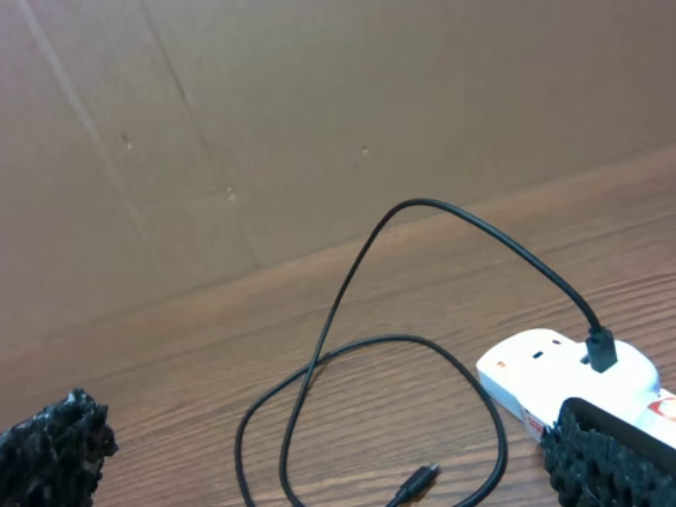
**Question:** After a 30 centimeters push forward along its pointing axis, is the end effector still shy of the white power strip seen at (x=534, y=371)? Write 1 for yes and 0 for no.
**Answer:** 0

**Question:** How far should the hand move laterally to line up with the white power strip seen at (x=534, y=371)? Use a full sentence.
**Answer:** The off-center distance of the white power strip seen at (x=534, y=371) from the gripper centerline is 12.4 centimeters right.

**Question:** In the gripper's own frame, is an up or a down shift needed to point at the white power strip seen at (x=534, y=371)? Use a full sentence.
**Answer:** In the gripper's own frame, pointing straight at the white power strip seen at (x=534, y=371) requires the gripper to move down.

